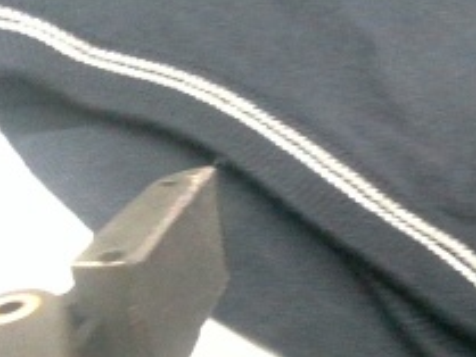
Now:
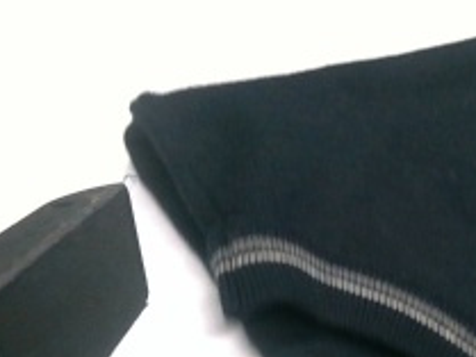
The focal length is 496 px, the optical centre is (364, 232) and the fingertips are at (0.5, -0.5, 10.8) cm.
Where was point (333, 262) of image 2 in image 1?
[99, 44]
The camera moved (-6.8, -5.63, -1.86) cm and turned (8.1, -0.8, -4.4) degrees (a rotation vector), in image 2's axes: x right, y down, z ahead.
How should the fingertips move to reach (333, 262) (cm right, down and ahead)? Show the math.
Same point in image 1: (99, 44)
Lens distortion: small
Without the rotation = (99, 44) rotated by (-8.1, 0.8, 4.4) degrees = (131, 103)
Shift in x = 131 - 333 = -202 px
Pixels from centre = 131 - 364 = -233 px
Depth = (focal length * move right - pixels from centre * move ahead) / shift = (496 * (-6.8) - (-233) * (-1.86)) / (-202) = (-3372.8 - 433.38) / (-202) = -3806.18 / (-202) = 18.8 cm
Right of the camera = (x - centre x) * depth / focal length = (333 - 364) * 18.8 / 496 = -1.2 cm
Down from the camera = (y - centre y) * depth / focal length = (262 - 232) * 18.8 / 496 = 1.1 cm
From the fingertips = (right, down, depth) - fingertips = (-1.2, 1.1, 18.8) - (0.5, -0.5, 10.8) = (-1.7, 1.6, 8.0) cm
Between the fingers? no
